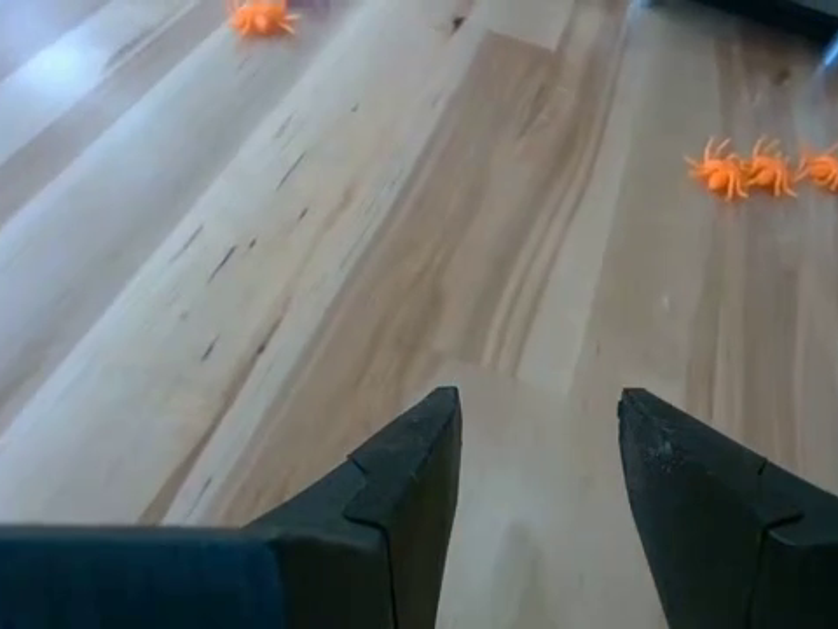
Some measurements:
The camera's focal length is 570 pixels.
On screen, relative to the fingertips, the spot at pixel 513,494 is lower.
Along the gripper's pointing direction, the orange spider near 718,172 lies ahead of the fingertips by 14 cm.
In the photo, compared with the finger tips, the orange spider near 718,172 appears higher.
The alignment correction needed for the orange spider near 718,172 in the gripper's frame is 8 cm right and 3 cm up.
